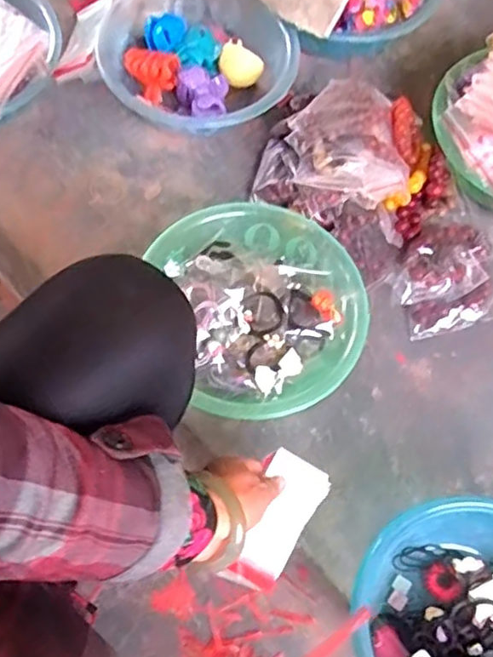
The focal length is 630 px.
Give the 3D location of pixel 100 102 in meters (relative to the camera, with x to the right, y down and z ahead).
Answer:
(-0.188, -0.284, 0.828)

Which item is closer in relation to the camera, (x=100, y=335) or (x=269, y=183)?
(x=100, y=335)

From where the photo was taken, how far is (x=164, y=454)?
0.410 m

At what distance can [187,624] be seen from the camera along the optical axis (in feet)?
2.407

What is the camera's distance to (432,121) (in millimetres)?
782

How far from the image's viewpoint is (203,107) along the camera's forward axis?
79.1 centimetres

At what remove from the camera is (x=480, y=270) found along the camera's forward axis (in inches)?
28.30

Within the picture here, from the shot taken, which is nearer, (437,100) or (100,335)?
(100,335)

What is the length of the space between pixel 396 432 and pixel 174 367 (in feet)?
1.038

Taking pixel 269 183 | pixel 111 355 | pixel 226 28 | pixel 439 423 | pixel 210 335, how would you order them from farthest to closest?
1. pixel 226 28
2. pixel 269 183
3. pixel 439 423
4. pixel 210 335
5. pixel 111 355

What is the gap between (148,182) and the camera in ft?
2.593

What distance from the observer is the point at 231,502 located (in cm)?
45.0

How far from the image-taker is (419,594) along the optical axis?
0.602 meters

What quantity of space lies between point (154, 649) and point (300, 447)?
314 mm

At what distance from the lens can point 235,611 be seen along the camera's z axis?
745mm

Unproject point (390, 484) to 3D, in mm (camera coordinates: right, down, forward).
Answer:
(150, 165, 664)

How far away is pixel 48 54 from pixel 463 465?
661 mm

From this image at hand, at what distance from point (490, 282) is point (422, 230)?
95mm

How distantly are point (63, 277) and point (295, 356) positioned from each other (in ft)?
0.925

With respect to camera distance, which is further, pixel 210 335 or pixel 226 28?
pixel 226 28

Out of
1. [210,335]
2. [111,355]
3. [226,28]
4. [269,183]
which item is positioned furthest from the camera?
[226,28]

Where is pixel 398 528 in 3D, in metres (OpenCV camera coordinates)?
(0.137, 0.183, 0.572)

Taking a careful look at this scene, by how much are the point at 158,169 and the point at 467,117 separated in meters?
0.353
